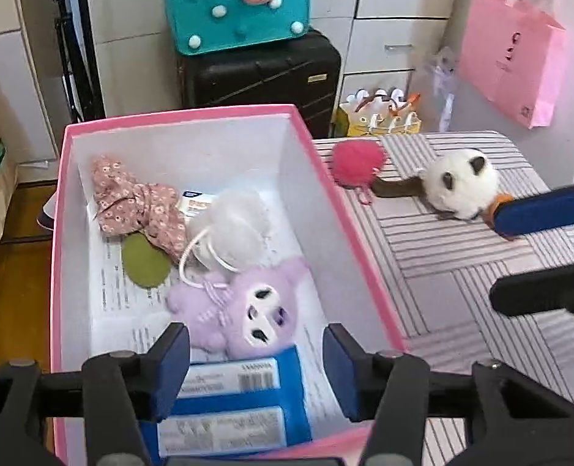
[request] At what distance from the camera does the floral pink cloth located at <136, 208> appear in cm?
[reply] 36.5 centimeters
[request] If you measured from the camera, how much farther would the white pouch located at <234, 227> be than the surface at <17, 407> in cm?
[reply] 27.7 centimeters
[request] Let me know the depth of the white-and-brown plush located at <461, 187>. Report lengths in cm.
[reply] 45.5 centimeters
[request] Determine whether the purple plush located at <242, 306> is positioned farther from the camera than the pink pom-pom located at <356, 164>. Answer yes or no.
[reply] no
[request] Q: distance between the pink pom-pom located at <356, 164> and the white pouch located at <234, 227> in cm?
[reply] 18.9 centimeters
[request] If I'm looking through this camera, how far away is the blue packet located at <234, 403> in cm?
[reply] 30.8 centimeters
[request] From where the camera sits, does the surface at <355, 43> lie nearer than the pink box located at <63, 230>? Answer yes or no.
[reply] no
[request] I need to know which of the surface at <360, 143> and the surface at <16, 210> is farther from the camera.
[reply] the surface at <16, 210>
